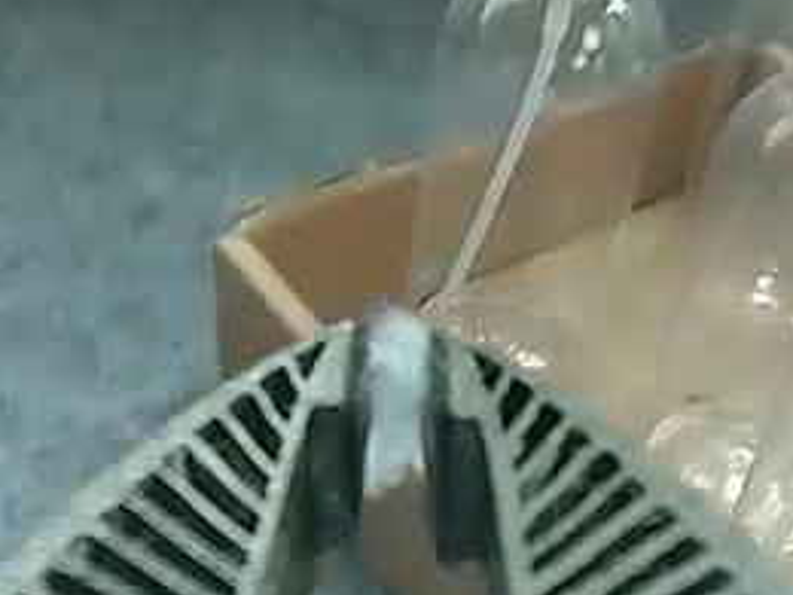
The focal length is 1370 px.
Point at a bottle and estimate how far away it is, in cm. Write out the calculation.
Location: (553, 65)
Endpoints: (451, 8), (670, 63)
Size in the image = √((670 − 451)² + (63 − 8)²) = 226 px
Real size ≈ 4.0 cm
Depth = focal length × real size / size in the image = 1370 × 4.0 / 226 = 24.2 cm
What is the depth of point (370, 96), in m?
0.369
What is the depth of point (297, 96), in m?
0.364
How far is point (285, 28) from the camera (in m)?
0.388
